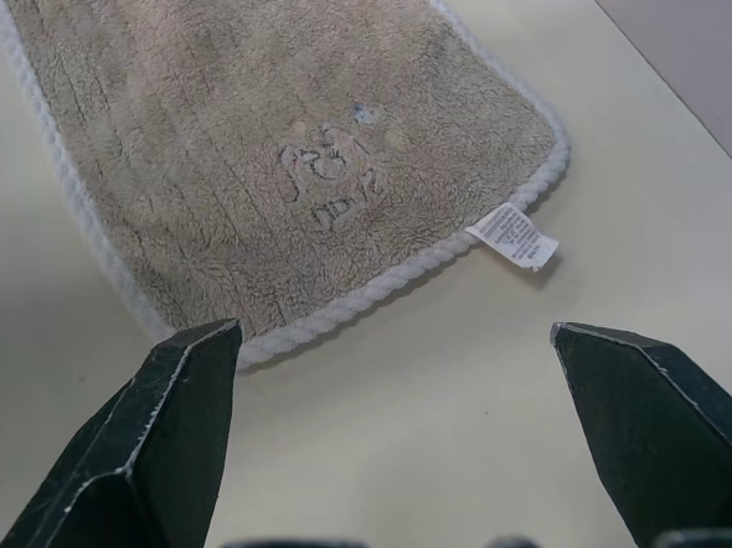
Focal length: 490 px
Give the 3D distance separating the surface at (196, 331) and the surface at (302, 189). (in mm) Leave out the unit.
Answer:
125
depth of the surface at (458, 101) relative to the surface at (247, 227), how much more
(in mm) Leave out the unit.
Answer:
38
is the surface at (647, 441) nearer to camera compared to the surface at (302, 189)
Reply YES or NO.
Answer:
YES
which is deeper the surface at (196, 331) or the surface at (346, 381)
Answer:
surface at (346, 381)
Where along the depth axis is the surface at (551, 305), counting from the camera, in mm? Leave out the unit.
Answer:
194
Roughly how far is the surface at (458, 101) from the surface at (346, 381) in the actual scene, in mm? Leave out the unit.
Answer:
143
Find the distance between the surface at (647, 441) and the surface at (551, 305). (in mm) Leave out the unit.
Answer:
126
